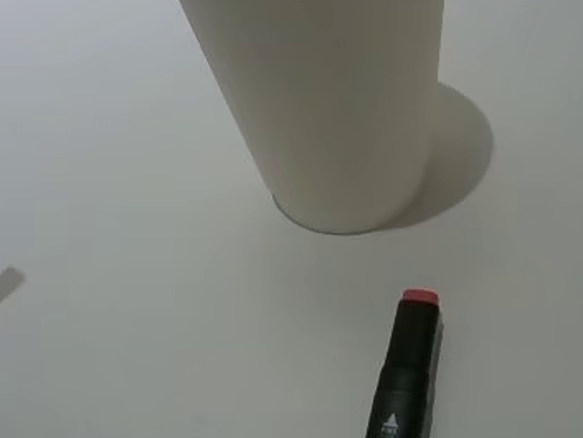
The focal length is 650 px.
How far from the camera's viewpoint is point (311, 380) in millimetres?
204

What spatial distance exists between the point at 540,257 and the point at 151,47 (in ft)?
0.74

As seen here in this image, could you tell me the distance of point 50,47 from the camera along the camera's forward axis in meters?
0.36

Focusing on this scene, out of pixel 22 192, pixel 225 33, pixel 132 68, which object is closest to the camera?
pixel 225 33

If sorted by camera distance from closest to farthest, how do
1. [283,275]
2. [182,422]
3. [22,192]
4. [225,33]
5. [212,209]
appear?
[225,33] → [182,422] → [283,275] → [212,209] → [22,192]

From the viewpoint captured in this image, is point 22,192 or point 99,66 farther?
point 99,66

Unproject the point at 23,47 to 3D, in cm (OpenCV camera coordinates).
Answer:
(-13.5, -8.7, 36.3)

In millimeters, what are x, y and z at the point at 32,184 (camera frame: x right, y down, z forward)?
(-108, -14, 294)

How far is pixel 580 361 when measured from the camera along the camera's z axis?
0.19 m

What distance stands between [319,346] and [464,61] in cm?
15.7

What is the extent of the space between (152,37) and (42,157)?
0.09 meters

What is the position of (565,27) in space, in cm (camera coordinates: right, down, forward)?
(12.8, -9.0, 29.9)

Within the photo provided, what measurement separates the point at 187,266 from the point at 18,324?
6.2 cm

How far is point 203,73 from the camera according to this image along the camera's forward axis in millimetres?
327

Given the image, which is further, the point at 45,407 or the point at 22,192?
the point at 22,192

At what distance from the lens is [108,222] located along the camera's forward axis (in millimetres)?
271

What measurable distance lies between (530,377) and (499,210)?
0.07 metres

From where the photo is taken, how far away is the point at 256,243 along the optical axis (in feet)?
0.81

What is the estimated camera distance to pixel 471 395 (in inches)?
7.46

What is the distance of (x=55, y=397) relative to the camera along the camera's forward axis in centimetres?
21.9

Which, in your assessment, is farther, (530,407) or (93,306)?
(93,306)

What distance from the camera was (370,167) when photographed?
21.0 centimetres

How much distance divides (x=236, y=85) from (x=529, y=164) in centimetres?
12.3
